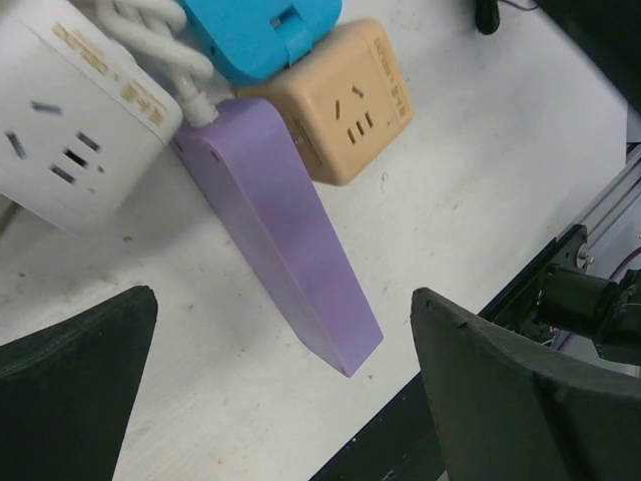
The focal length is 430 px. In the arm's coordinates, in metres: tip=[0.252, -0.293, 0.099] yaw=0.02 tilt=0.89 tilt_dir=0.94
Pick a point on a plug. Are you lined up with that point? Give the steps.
Plug: pixel (341, 99)
Spot straight below the gripper: (180, 247)
Gap right in the picture ≈ 0.052 m
Gap up in the picture ≈ 0.071 m
Picture right, in the arm's axes = (cos(yaw), sin(yaw)) = (cos(0.02), sin(0.02)) = (1.000, 0.020)
Picture up, in the arm's axes = (-sin(yaw), cos(yaw)) = (-0.020, 1.000)
Move = gap right × picture right + gap up × picture up = 0.052 × (1.000, 0.020) + 0.071 × (-0.020, 1.000) = (0.051, 0.072) m
New position = tip + move = (0.252, -0.293) + (0.051, 0.072) = (0.303, -0.221) m
Distance to move = √(0.051² + 0.072²) = 0.088 m
Lined up (within 0.02 m)? 0.088 ≥ 0.02, so no
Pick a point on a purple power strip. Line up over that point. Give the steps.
Purple power strip: pixel (237, 154)
Spot straight below the gripper: (180, 247)
Gap right in the picture ≈ 0.003 m
Gap up in the picture ≈ 0.047 m
Picture right, in the arm's axes = (cos(yaw), sin(yaw)) = (cos(0.02), sin(0.02)) = (1.000, 0.020)
Picture up, in the arm's axes = (-sin(yaw), cos(yaw)) = (-0.020, 1.000)
Move = gap right × picture right + gap up × picture up = 0.003 × (1.000, 0.020) + 0.047 × (-0.020, 1.000) = (0.002, 0.047) m
New position = tip + move = (0.252, -0.293) + (0.002, 0.047) = (0.254, -0.246) m
Distance to move = √(0.002² + 0.047²) = 0.047 m
Lined up to begin with (within 0.02 m)? 0.047 ≥ 0.02, so no
